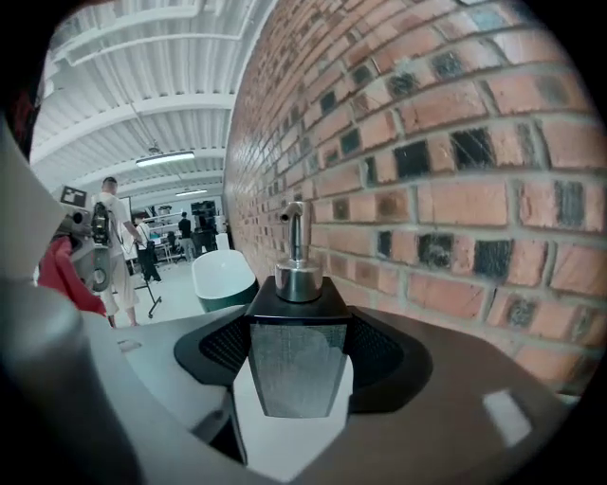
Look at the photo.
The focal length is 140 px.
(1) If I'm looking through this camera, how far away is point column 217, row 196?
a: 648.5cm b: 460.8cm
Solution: b
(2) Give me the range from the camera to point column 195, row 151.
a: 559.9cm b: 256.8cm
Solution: b
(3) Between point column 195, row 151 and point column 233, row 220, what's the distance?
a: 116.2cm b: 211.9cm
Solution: b
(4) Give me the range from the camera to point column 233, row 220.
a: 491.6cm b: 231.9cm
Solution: b
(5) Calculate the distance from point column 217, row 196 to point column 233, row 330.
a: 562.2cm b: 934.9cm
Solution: a
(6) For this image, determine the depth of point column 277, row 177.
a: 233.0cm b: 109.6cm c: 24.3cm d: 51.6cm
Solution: d
